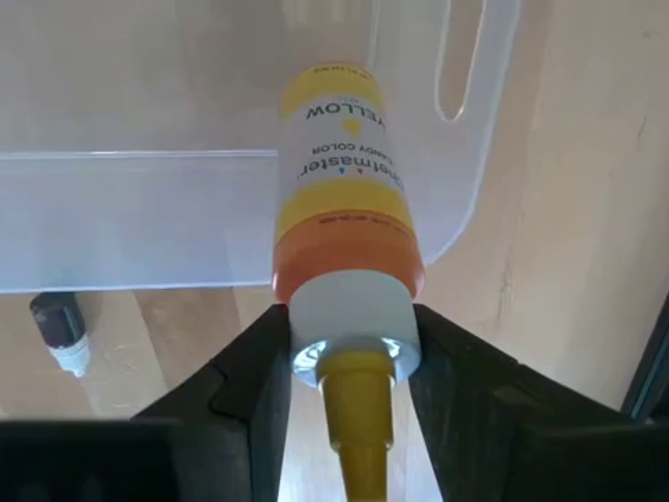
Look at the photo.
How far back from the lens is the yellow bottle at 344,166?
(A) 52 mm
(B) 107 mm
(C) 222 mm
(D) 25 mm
B
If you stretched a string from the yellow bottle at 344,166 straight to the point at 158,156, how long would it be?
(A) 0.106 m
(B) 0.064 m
A
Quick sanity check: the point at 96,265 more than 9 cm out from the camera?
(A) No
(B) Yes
B
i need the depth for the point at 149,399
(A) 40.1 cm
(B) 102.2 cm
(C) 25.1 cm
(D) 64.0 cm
C
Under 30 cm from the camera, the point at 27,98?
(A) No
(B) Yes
B
